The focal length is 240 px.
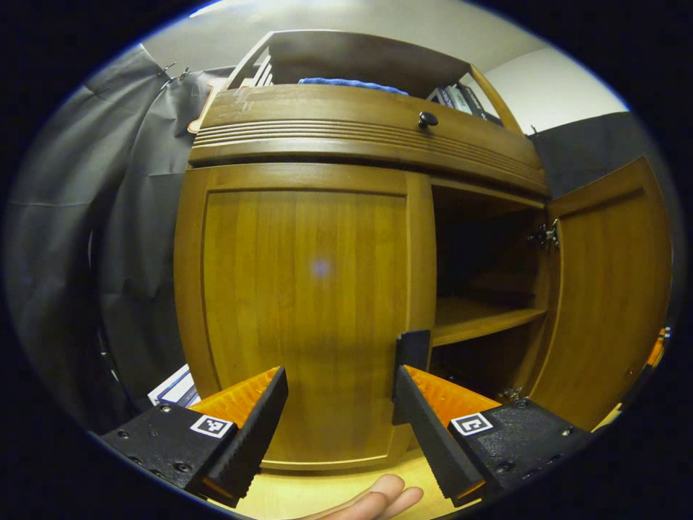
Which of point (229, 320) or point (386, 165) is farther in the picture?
point (386, 165)

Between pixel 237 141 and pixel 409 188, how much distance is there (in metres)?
0.208

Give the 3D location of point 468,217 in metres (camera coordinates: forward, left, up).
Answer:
(0.469, -0.281, 0.110)

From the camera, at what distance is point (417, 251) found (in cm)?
24.6

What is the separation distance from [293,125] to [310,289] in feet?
0.701

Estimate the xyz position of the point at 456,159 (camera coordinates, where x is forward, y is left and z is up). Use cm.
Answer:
(26.2, -15.1, 15.5)

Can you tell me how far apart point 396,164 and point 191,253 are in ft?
0.829

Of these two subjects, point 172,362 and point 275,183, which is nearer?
point 275,183

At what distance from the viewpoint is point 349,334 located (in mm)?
229

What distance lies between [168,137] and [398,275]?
782 millimetres

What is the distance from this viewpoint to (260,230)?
213 millimetres

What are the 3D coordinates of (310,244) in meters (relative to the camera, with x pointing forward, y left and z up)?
(0.224, 0.035, 0.017)

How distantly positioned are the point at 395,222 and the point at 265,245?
138mm

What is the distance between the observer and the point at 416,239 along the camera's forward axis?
24.7 centimetres

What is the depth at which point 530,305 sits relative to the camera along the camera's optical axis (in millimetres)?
329

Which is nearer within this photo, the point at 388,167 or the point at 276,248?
the point at 276,248

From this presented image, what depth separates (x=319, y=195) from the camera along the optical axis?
227mm

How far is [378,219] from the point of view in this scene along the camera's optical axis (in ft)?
0.785

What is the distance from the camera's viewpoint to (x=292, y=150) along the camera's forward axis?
0.721ft

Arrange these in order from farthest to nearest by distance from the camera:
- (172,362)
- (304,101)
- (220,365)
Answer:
1. (172,362)
2. (304,101)
3. (220,365)

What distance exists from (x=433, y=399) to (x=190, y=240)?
0.250m

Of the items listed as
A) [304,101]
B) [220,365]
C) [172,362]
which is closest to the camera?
[220,365]

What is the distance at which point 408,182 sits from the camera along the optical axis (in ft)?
0.815
